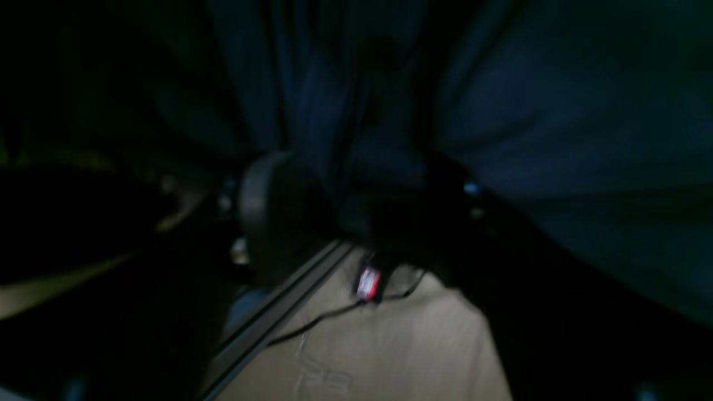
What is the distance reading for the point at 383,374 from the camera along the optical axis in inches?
41.69

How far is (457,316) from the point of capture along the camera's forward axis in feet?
3.092

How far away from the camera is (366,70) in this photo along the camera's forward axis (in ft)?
0.484

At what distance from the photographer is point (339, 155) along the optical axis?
16.1 cm

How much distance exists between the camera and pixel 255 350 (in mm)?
246

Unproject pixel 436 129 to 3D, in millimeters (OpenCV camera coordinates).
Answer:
(37, -33, 143)

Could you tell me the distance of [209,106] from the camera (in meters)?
0.185

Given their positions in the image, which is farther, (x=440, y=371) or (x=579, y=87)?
(x=440, y=371)

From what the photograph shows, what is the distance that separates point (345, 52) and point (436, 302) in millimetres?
927

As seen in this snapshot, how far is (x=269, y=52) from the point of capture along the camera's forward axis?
15.7cm

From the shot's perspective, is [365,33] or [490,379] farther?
[490,379]

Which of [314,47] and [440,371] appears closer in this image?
[314,47]

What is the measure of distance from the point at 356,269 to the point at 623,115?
2.939ft

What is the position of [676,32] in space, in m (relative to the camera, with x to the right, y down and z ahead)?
(0.119, -0.063, 0.111)

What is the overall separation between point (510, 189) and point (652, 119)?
0.190 ft

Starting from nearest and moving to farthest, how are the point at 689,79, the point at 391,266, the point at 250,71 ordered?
1. the point at 689,79
2. the point at 250,71
3. the point at 391,266

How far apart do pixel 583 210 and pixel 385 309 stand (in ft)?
3.102

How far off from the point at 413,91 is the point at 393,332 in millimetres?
1006

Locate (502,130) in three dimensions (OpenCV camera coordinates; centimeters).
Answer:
(6.4, -3.1, 13.5)

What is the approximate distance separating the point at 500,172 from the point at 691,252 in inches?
3.16

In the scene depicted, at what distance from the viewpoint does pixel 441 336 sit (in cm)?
97.0

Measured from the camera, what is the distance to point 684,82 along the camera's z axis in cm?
11.4

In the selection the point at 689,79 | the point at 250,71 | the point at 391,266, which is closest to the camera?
the point at 689,79
